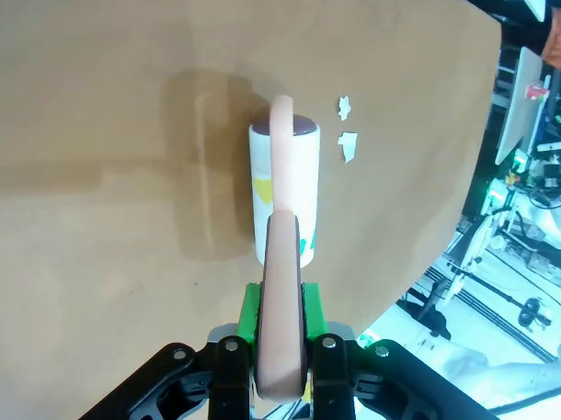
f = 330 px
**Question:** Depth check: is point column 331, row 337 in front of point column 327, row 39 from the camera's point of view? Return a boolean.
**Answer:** true

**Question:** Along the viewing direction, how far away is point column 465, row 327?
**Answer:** 3082 millimetres

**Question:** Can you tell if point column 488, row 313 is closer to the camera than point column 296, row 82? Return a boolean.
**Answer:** false

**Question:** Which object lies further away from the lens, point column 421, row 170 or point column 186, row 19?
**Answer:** point column 421, row 170

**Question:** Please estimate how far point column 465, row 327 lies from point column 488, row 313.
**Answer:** 368 millimetres

